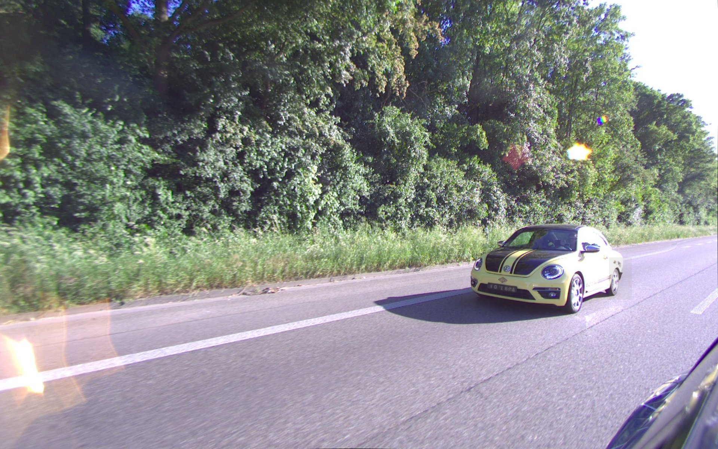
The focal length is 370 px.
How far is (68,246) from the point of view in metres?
7.27

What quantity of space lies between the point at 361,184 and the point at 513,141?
12.5 meters

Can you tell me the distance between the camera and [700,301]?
7188mm

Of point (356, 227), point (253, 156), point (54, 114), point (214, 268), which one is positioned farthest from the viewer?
point (356, 227)

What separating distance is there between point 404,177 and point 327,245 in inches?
275

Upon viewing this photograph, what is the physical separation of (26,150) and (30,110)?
1.10m

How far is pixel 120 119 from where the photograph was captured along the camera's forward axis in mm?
9627

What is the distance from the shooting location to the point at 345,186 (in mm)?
13997

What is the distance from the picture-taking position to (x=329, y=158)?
567 inches

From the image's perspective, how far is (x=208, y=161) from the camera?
1093cm

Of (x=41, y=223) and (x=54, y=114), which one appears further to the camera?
(x=54, y=114)

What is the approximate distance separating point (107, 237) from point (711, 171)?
85.8 meters

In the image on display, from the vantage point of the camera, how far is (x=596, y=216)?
29.3 meters

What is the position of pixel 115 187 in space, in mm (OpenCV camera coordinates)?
(-5952, -788, 9271)

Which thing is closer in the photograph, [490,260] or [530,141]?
[490,260]

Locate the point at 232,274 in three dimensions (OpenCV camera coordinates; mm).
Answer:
(-2602, 1100, 7905)

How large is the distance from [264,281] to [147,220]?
157 inches

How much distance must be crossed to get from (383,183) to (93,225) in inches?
441

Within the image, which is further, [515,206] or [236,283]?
[515,206]

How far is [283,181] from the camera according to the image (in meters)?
12.4

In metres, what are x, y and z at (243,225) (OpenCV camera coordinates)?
(-3.46, 0.15, 11.58)

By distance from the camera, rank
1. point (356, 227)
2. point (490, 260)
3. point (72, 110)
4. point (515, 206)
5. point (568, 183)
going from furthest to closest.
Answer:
point (568, 183) → point (515, 206) → point (356, 227) → point (72, 110) → point (490, 260)

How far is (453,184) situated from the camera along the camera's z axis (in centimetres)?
1828
